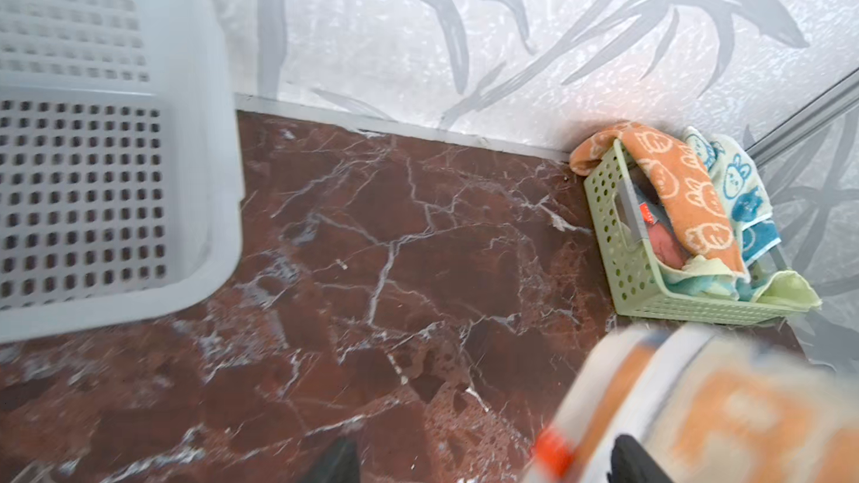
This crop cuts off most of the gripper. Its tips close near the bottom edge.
What translation, sideways and vertical only, points the jaws at the white basket @ [84, 162]? left: 29.9 centimeters / up: 0.1 centimeters
What is the forward (approach-axis) distance from the jaw tips to the white basket @ [84, 162]? around 23.1 centimeters
Along the approach direction, how far is the green basket @ [640, 293] past the fingertips? around 31.1 centimeters
